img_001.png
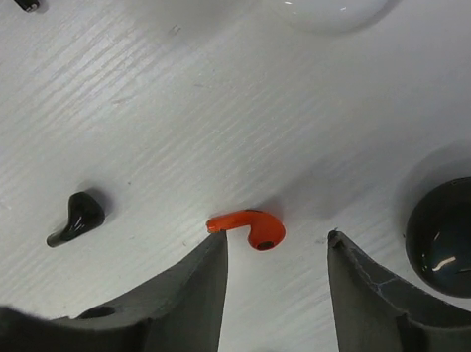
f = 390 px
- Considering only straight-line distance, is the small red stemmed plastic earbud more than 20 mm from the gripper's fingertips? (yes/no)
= no
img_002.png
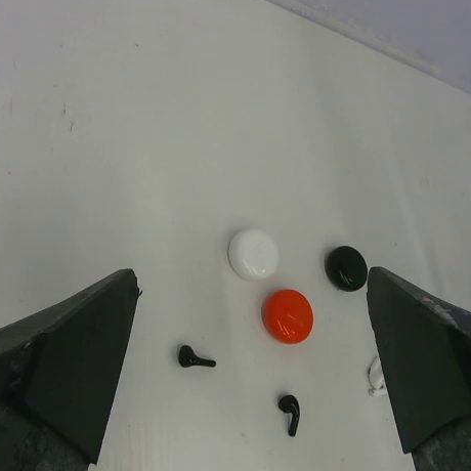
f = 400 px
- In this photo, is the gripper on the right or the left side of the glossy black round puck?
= left
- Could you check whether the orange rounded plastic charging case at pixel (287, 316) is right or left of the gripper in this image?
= right
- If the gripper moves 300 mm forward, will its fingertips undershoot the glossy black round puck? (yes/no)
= no
